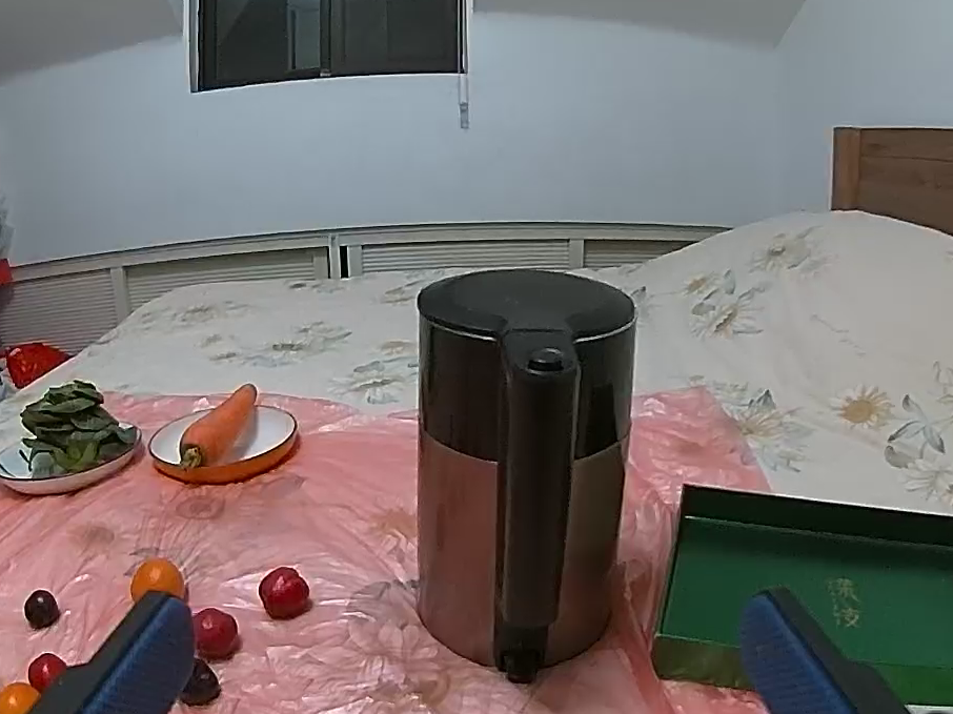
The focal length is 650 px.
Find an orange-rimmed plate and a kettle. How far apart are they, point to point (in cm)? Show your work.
Orange-rimmed plate: pixel (267, 442), depth: about 68.8 cm
Kettle: pixel (525, 357), depth: about 28.3 cm
Gap in the image plane: about 25.5 cm
Depth gap = 68.8 - 28.3 = 40.5 cm
Straight-line distance = sqrt(gap in the image plane^2 + depth gap^2) = sqrt(25.5^2 + 40.5^2) = 47.9 cm
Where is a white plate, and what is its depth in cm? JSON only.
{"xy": [11, 480], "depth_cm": 55.5}
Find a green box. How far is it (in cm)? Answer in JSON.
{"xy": [916, 593], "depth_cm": 41.6}
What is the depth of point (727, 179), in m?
2.101
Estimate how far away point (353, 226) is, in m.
2.066
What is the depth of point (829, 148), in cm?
172.8
